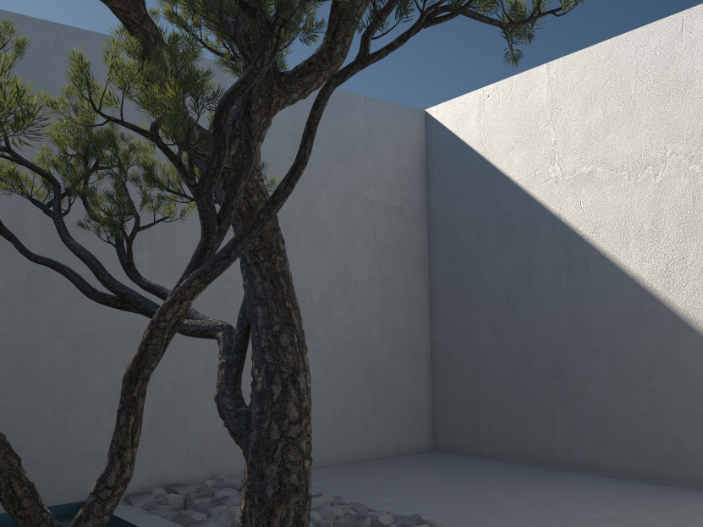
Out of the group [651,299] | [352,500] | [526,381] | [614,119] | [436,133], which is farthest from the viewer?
[436,133]

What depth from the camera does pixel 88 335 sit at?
4396mm

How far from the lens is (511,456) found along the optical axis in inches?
205

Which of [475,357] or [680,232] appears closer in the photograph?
[680,232]

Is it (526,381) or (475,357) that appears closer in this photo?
(526,381)

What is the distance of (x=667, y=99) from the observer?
441 cm

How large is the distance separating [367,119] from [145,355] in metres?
4.64

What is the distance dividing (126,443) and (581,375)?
153 inches

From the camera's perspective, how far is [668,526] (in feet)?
10.8

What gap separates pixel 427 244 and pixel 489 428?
156cm

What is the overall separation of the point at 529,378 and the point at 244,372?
77.2 inches

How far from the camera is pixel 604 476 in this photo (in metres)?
4.53

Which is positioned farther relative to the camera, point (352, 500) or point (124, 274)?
point (124, 274)

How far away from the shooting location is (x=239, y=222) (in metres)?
1.83

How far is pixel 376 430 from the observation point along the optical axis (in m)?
5.55

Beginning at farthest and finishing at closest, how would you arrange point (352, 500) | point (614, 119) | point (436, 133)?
1. point (436, 133)
2. point (614, 119)
3. point (352, 500)

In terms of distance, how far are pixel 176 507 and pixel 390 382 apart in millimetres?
2147

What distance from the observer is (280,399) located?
66.6 inches

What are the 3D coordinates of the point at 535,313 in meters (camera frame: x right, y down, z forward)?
(1.27, 0.34, 5.11)

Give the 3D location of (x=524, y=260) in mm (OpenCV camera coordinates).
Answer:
(1218, -18, 5219)

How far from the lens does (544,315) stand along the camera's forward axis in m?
5.05

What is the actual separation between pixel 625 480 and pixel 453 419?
157cm

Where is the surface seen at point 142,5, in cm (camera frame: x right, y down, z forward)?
(-42, -52, 157)
